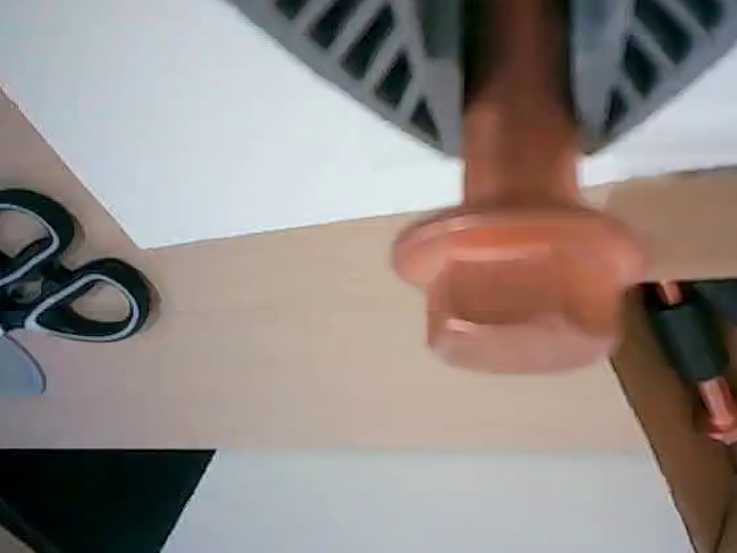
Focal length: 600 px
1. Along the viewing direction, how far away is the spot at pixel (x=257, y=0)? Measure in millimetres. Roughly is fine.
70 millimetres
2. How far away from the viewer does the spot at pixel (x=494, y=86) sit? Measure in millimetres. Roughly is fine.
89 millimetres
3. How far is the spot at pixel (x=552, y=9) from me, looking through this camera? Measure in millimetres. Roughly is fine.
92 millimetres
4. Camera distance of the spot at pixel (x=652, y=65)? Measure in millimetres. Roughly is fine.
78 millimetres
5. What is the distance between the spot at pixel (x=525, y=147) and the spot at pixel (x=482, y=12), measured point to point? Measure in millimetres. Roughly is fine.
25 millimetres
6. I want to know how far the spot at pixel (x=674, y=53) is from the spot at pixel (x=552, y=9). Measure in millimetres. Roughly is fine.
23 millimetres
7. Roughly how far is the spot at pixel (x=652, y=65) from the spot at pixel (x=494, y=86) in the actual scene? Measure in millimetres. Roughly is fine.
21 millimetres
8. How far is the spot at pixel (x=482, y=12) from me, looking through this camera? Measure in millimetres. Roughly is fine.
94 millimetres
